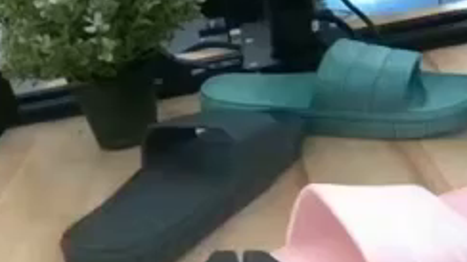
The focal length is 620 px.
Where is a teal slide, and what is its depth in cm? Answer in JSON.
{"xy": [370, 96], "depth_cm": 50.9}
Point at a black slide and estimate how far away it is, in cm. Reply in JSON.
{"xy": [221, 152], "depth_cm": 44.7}
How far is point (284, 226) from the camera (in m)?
0.431
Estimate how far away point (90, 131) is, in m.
0.692
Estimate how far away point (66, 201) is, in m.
0.542
